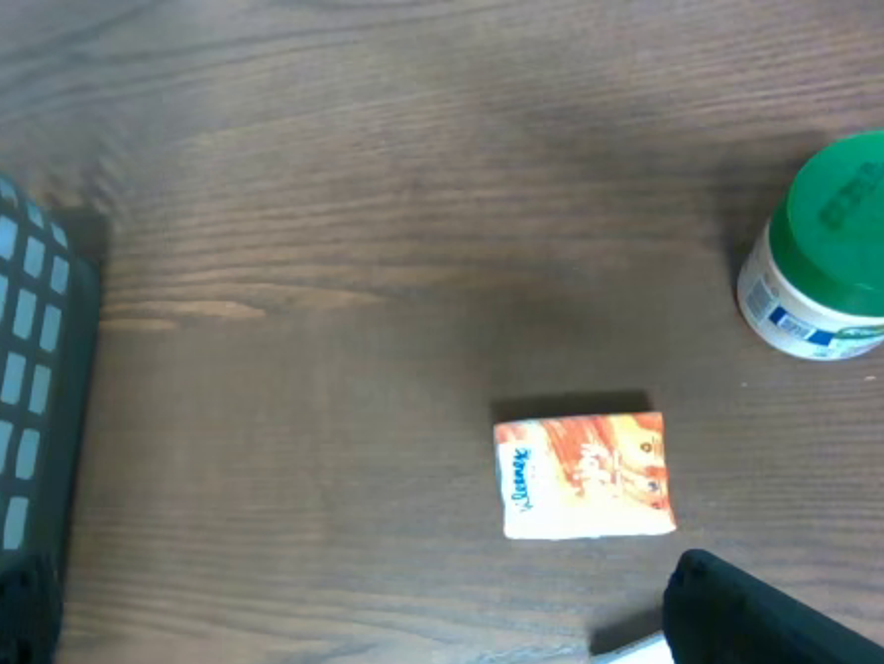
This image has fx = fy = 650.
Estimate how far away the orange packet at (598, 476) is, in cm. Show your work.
Actual span ≈ 7.0 cm
Edge pixels: (501, 482), (667, 472)
Span in the image = √((667 − 501)² + (482 − 472)²) = 166 px
Distance from the camera = focal length × actual span ÷ span in the image = 650 × 7.0 ÷ 166 = 27.4 cm
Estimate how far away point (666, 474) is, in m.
0.273
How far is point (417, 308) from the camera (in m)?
0.360
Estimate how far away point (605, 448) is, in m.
0.282
